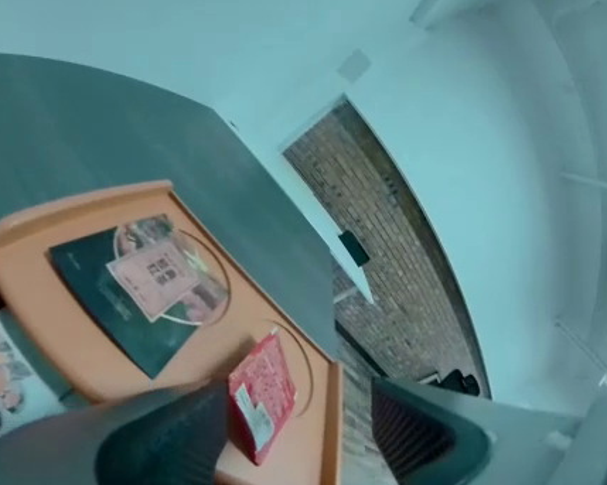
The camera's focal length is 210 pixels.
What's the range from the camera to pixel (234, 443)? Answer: about 8.0 centimeters
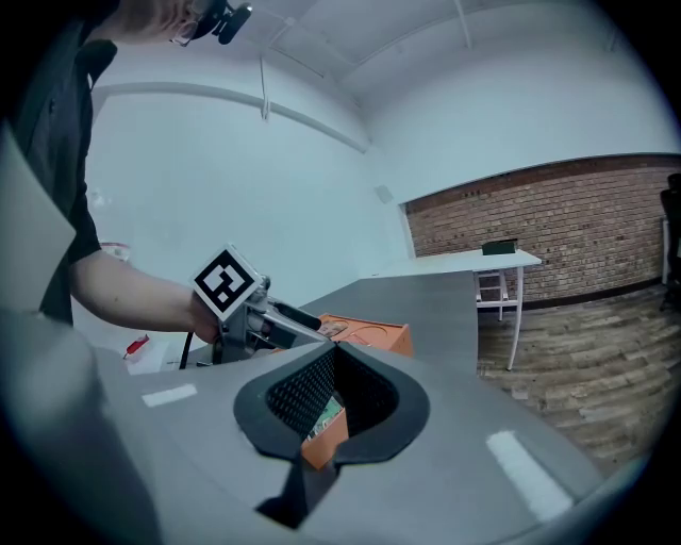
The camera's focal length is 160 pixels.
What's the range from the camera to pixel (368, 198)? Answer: about 152.6 centimeters
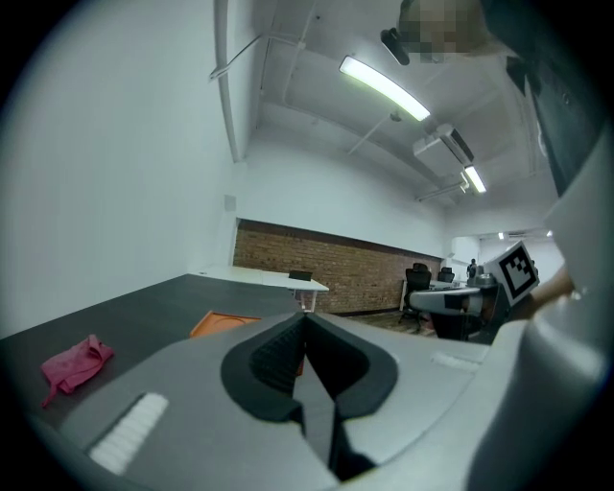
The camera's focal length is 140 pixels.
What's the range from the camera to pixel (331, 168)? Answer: about 221.2 centimeters
